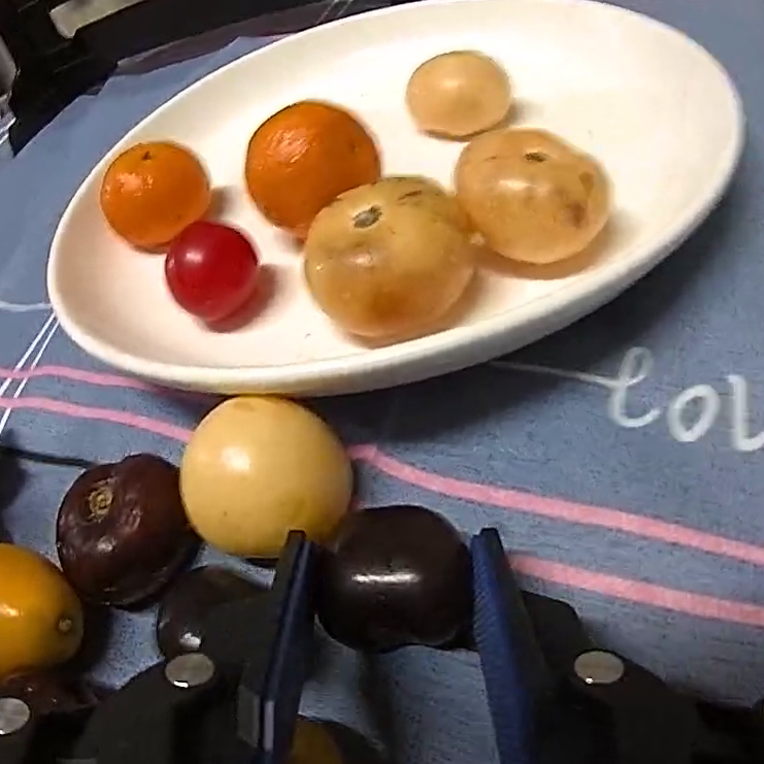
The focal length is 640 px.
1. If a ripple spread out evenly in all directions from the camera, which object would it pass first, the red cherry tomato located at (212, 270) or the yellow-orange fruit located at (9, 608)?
the yellow-orange fruit
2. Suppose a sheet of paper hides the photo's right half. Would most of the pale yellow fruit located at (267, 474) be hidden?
no
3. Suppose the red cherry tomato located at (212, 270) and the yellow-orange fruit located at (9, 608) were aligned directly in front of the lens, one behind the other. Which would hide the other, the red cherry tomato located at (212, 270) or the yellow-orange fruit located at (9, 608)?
the yellow-orange fruit
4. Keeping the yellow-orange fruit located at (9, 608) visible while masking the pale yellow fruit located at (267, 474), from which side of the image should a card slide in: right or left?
right
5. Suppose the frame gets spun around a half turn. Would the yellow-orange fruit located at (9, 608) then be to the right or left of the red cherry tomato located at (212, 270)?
right
